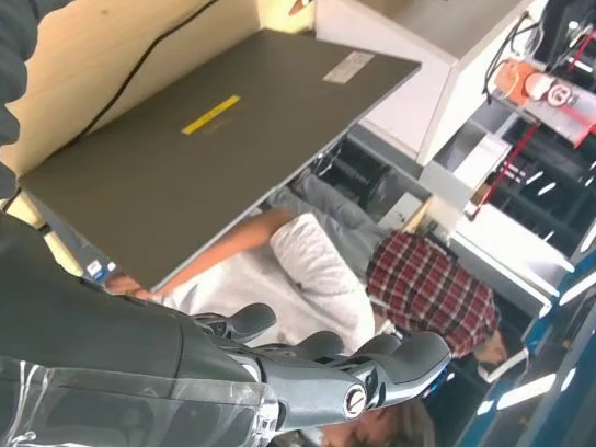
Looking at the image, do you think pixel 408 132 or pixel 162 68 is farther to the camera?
pixel 408 132

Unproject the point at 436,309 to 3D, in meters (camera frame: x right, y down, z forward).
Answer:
(0.653, 0.404, 2.169)

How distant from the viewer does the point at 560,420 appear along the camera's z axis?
138.74 inches

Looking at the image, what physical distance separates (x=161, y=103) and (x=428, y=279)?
1.889 m

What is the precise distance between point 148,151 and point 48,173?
0.341 feet

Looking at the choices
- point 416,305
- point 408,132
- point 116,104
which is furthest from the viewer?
point 416,305

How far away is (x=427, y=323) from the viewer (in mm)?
2210

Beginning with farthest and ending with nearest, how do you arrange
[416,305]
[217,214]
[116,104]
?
[416,305]
[116,104]
[217,214]

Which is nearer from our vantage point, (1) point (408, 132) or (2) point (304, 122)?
(2) point (304, 122)

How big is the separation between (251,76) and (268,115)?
0.099 meters

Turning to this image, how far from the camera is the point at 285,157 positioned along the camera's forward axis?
40.1 centimetres

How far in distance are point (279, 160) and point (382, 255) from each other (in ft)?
6.410

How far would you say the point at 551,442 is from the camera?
11.372 feet

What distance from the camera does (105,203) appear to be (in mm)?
418

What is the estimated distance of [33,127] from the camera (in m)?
0.461

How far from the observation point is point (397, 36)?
0.625m

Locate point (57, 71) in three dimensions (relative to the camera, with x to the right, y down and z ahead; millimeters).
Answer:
(-219, -139, 447)

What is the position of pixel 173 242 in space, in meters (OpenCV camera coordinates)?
(-0.091, 0.014, 0.355)

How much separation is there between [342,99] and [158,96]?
223 millimetres

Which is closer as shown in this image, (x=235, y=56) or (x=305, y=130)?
(x=305, y=130)

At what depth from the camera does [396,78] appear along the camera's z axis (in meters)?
0.468

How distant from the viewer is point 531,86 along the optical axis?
75.8 cm

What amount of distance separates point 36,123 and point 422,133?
0.508 m
